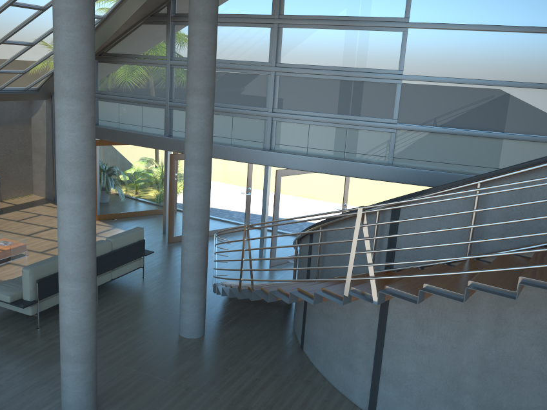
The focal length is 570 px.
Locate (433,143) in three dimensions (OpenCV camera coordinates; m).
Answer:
(2.89, -1.11, 10.39)

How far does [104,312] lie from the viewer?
8888 mm

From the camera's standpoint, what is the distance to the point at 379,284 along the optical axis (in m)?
5.21

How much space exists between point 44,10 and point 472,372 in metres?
9.04

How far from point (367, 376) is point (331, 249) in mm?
1571

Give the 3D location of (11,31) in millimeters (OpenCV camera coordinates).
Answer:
(-4827, -3196, 10458)

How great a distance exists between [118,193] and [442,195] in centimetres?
1100

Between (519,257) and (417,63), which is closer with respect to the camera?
(519,257)

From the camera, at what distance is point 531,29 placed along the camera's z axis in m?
9.53

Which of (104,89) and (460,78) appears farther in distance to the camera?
(104,89)

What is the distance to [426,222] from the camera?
19.1ft

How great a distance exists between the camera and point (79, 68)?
17.5 feet

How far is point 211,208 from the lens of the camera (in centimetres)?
1310

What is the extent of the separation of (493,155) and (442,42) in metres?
2.16

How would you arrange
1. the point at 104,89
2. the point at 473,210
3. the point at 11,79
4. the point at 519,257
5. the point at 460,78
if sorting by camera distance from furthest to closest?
1. the point at 104,89
2. the point at 11,79
3. the point at 460,78
4. the point at 519,257
5. the point at 473,210

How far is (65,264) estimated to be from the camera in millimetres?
5767

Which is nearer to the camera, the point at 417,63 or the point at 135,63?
the point at 417,63

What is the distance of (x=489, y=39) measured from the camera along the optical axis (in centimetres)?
977

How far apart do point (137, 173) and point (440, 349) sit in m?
10.0

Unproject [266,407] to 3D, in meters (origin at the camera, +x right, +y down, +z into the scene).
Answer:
(-0.09, 2.38, 6.70)

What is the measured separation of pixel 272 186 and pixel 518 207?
14.3 metres

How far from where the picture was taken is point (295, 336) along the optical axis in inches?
337

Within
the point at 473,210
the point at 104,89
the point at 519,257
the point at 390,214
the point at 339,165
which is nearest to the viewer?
the point at 473,210
